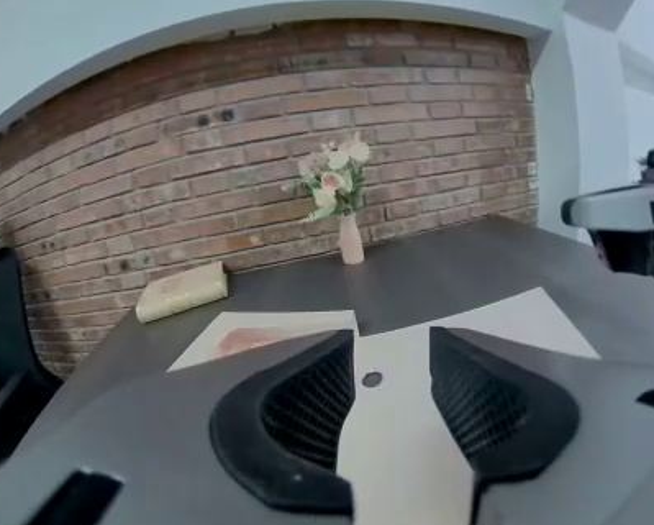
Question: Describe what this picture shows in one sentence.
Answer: A black two-fingered gripper is over a dark table with pale sheets, a cream book-like object and a vase of flowers in front of a brick wall.

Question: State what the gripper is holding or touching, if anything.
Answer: The gripper's jaws are open and don't appear to be holding anything.

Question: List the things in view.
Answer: Flowers in a pink vase, cream book-like object, pale sheets, dark table, brick wall, black gripper

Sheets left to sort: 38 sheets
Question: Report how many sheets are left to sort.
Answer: 38 sheets

Question: For the surface at 492,204 and the tan book at 182,289, which is farther from the camera?
Answer: the surface at 492,204

Question: Could you estimate how far the surface at 400,255 is from the camera? (in cm)
Answer: around 64.2 centimetres

